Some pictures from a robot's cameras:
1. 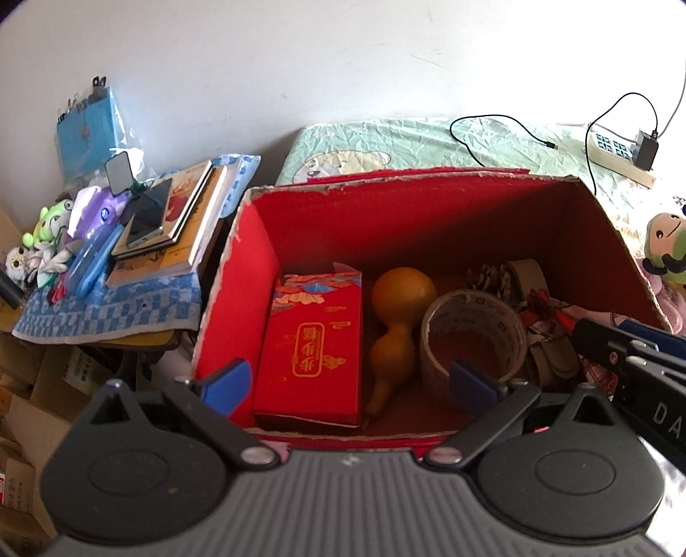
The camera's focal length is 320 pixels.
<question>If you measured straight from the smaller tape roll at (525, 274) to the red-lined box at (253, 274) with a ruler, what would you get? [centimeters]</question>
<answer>approx 24.6 cm</answer>
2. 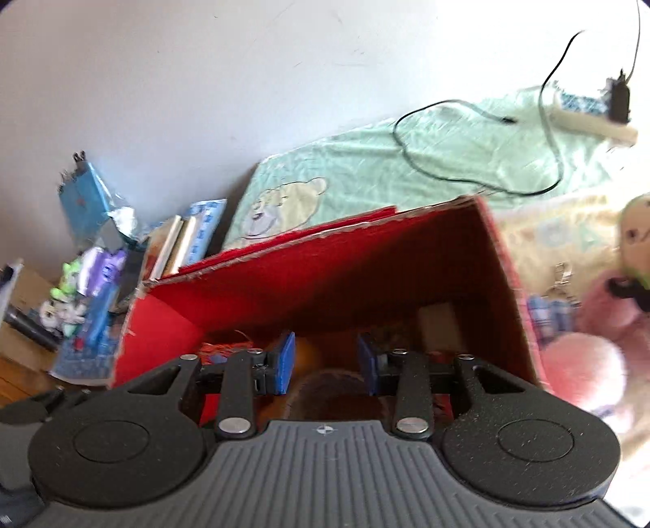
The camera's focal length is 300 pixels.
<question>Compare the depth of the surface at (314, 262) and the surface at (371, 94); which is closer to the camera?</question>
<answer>Looks like the surface at (314, 262).</answer>
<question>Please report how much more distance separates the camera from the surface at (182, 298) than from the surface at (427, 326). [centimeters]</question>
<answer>About 3.5 cm further away.</answer>
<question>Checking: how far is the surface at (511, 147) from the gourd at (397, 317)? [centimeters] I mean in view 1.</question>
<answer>Just about 43.3 cm.</answer>
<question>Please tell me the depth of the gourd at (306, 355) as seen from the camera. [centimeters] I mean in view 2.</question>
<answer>The gourd at (306, 355) sits about 23.7 cm away.</answer>
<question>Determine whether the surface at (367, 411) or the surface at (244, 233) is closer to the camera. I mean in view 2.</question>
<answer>Looks like the surface at (367, 411).</answer>
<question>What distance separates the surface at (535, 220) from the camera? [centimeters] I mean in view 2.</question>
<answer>Looks like 27.3 cm.</answer>
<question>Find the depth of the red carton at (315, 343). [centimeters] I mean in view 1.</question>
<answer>The camera is 24.9 cm from the red carton at (315, 343).</answer>
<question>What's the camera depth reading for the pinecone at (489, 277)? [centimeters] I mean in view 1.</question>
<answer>About 26.4 cm from the camera.</answer>
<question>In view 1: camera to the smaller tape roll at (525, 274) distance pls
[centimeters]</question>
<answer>Roughly 27.6 cm from the viewpoint.</answer>
